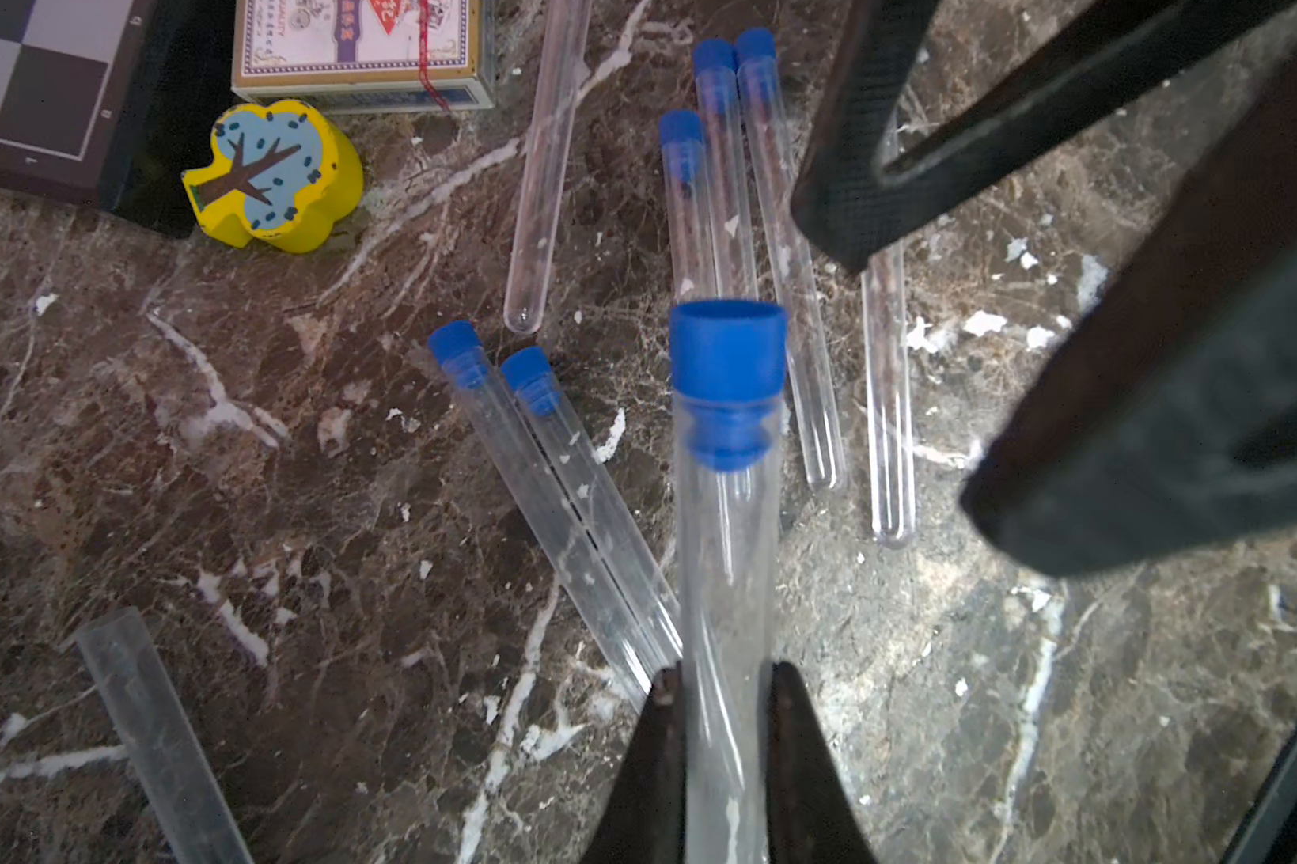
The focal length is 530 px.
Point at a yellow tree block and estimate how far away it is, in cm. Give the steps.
Position in the image: (274, 174)
Endpoints: (236, 247), (318, 111)
Span in the image = sqrt((318 - 236)**2 + (247 - 111)**2) = 159 px
Physical span ~ 5.7 cm
Distance = focal length * physical span / span in the image = 530 * 5.7 / 159 = 19.0 cm
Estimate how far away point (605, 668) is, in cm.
18.7
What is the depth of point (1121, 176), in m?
0.202
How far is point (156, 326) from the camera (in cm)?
20.0
